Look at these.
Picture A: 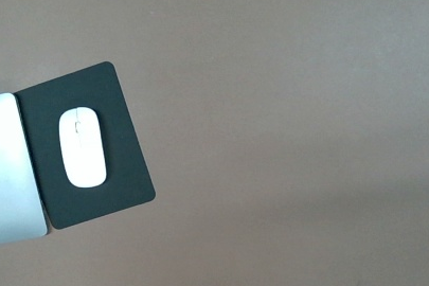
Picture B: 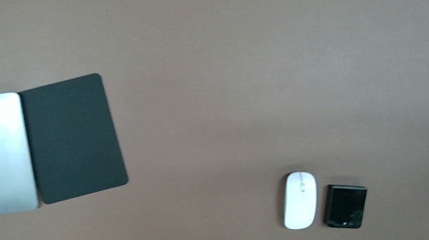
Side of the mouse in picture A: left.
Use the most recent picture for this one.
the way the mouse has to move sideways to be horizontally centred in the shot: left.
